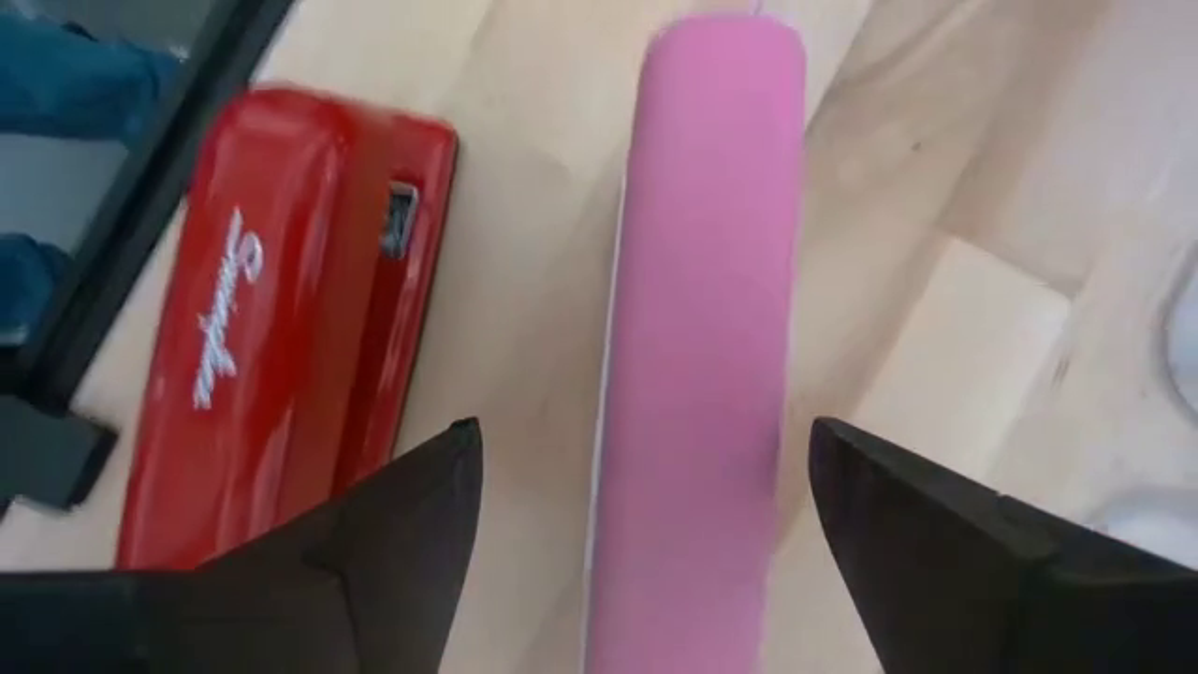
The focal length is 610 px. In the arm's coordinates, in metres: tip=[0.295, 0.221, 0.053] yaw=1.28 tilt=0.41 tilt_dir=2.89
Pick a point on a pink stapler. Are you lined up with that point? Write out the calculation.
Pink stapler: pixel (702, 321)
Going straight down, the gripper lands at: (653, 444)
Error right in the image ≈ 0.008 m
Error up in the image ≈ 0.021 m
Image right, in the arm's axes = (cos(yaw), sin(yaw)) = (cos(1.28), sin(1.28)) = (0.287, 0.958)
Image up, in the arm's axes = (-sin(yaw), cos(yaw)) = (-0.958, 0.287)
Move = error right · image right + error up · image up = 0.008 · (0.287, 0.958) + 0.021 · (-0.958, 0.287) = (-0.018, 0.014) m
Goal = tip + move = (0.295, 0.221) + (-0.018, 0.014) = (0.277, 0.235) m
Length of the move = √((-0.018)² + 0.014²) = 0.023 m
Lined up (within 0.02 m)? 0.023 ≥ 0.02, so no
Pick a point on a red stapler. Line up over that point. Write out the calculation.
Red stapler: pixel (281, 356)
Going straight down, the gripper lands at: (653, 444)
Error right in the image ≈ -0.069 m
Error up in the image ≈ 0.016 m
Image right, in the arm's axes = (cos(yaw), sin(yaw)) = (cos(1.28), sin(1.28)) = (0.287, 0.958)
Image up, in the arm's axes = (-sin(yaw), cos(yaw)) = (-0.958, 0.287)
Move = error right · image right + error up · image up = -0.069 · (0.287, 0.958) + 0.016 · (-0.958, 0.287) = (-0.035, -0.062) m
Goal = tip + move = (0.295, 0.221) + (-0.035, -0.062) = (0.260, 0.159) m
Length of the move = √((-0.035)² + (-0.062)²) = 0.071 m
Lined up before the move (within 0.02 m)? 0.071 ≥ 0.02, so no
